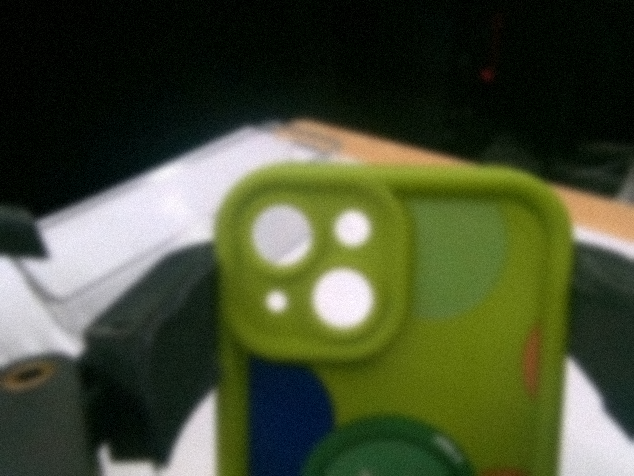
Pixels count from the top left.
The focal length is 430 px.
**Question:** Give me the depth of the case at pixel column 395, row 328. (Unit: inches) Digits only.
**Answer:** 3.4

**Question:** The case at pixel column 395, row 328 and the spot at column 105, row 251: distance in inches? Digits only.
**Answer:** 13.7

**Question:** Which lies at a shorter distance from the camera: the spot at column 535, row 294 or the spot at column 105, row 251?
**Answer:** spot at column 535, row 294

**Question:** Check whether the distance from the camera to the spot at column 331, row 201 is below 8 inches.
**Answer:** yes

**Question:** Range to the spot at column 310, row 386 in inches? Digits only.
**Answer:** 3.6

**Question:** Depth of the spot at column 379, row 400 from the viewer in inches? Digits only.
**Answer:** 3.6

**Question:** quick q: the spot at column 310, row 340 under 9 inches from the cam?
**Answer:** yes

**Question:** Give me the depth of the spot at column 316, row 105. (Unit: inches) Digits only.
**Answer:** 58.3

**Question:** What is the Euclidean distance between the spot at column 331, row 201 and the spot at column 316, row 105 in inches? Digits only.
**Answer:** 57.6

